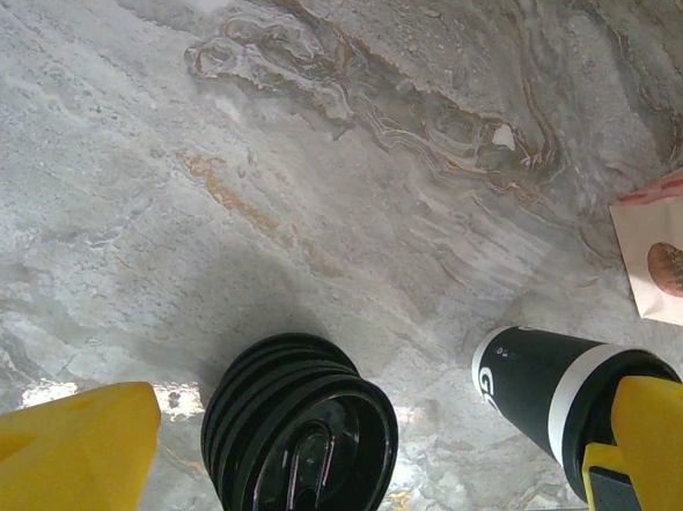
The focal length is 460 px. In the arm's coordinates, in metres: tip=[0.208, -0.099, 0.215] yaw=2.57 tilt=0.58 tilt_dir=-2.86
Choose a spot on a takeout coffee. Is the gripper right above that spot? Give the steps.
Takeout coffee: pixel (545, 384)
Going straight down, the gripper lands at: (251, 285)
Error right in the picture: about 0.157 m
Error up in the picture: about -0.057 m
Picture right, in the arm's axes = (cos(yaw), sin(yaw)) = (cos(2.57), sin(2.57)) = (-0.841, 0.541)
Picture up, in the arm's axes = (-sin(yaw), cos(yaw)) = (-0.541, -0.841)
Move = error right * picture right + error up * picture up = 0.157 * (-0.841, 0.541) + (-0.057) * (-0.541, -0.841) = (-0.101, 0.133) m
Goal = tip + move = (0.208, -0.099) + (-0.101, 0.133) = (0.107, 0.034) m
Length of the move = sqrt((-0.101)^2 + 0.133^2) = 0.167 m
Lined up (within 0.02 m)? 0.167 >= 0.02, so no
